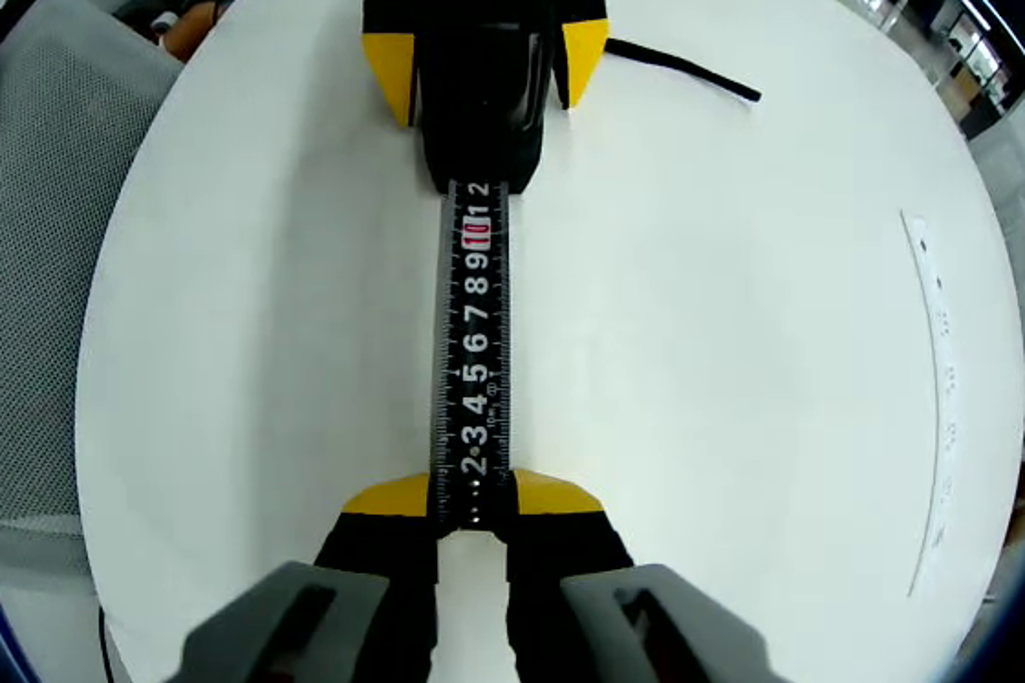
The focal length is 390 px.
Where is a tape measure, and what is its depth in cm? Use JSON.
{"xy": [469, 498], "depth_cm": 10.4}
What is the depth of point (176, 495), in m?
0.123
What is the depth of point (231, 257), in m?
0.158
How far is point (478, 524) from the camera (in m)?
0.102
